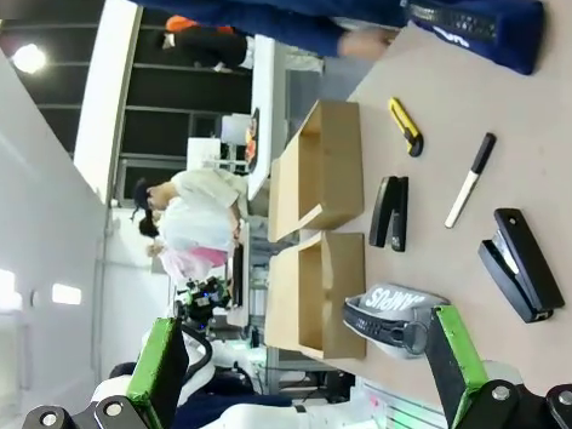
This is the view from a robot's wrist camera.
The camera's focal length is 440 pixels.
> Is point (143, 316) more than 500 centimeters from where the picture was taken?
yes
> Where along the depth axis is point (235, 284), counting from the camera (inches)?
108.9
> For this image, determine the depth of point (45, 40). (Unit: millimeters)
6031
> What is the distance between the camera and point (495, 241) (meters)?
0.448
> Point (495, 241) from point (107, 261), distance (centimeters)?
646.1
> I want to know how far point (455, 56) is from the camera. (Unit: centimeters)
55.1
